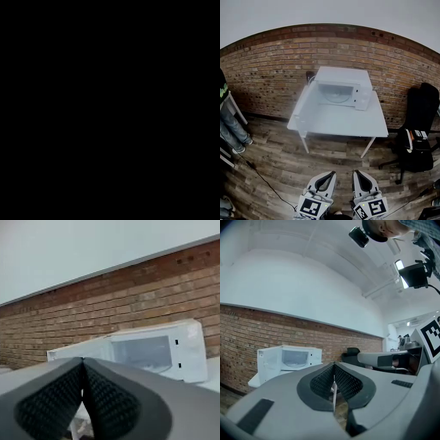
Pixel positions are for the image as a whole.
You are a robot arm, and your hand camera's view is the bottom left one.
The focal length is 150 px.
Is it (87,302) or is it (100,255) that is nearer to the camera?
(100,255)

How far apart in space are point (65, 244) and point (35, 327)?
95.5 cm

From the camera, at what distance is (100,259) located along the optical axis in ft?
3.344

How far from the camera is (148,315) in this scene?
42.40 inches

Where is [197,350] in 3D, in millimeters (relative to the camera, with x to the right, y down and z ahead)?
(359, 98, 643)

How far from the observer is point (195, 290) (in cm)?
93.7

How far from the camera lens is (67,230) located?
111.2cm

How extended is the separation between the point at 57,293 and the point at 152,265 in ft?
2.936

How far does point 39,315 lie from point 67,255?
74.2cm

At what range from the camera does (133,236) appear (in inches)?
35.71

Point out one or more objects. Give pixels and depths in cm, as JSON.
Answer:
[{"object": "microwave", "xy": [145, 349], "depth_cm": 102.8}]

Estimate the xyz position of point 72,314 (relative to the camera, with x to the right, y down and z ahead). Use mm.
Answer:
(-332, -128, 1349)

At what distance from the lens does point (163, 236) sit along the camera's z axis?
837 mm

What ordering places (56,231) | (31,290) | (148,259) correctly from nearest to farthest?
(148,259), (56,231), (31,290)

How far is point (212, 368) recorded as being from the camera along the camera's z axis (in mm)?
786

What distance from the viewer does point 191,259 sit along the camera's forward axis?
91.5 cm

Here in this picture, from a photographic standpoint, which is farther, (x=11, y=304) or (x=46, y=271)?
(x=11, y=304)

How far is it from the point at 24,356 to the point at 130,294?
142.7 cm
